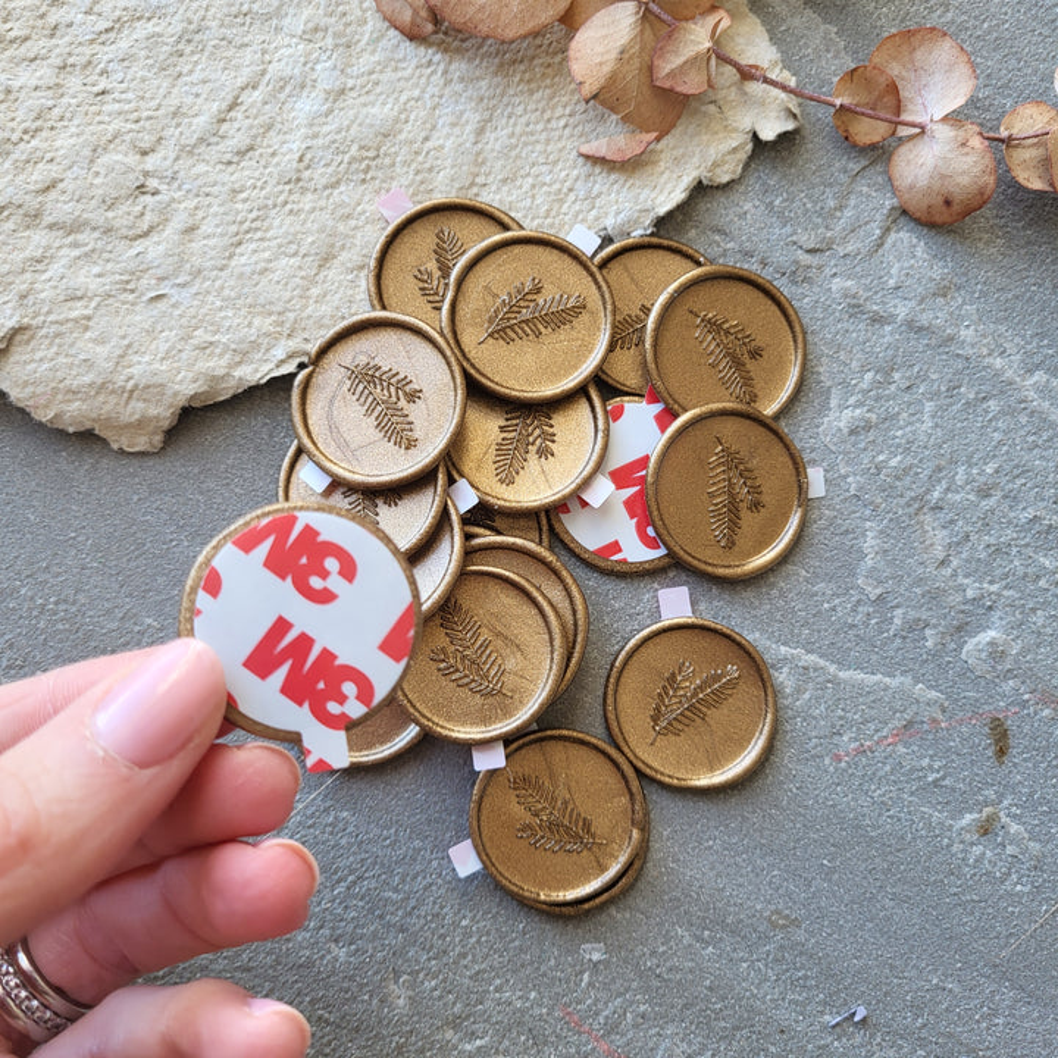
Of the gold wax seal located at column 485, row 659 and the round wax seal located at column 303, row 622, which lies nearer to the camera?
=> the round wax seal
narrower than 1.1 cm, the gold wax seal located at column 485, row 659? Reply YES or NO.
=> NO
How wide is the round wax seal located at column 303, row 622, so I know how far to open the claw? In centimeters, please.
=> roughly 2.6 cm
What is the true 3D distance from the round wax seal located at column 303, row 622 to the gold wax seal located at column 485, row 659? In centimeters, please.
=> roughly 4.3 cm
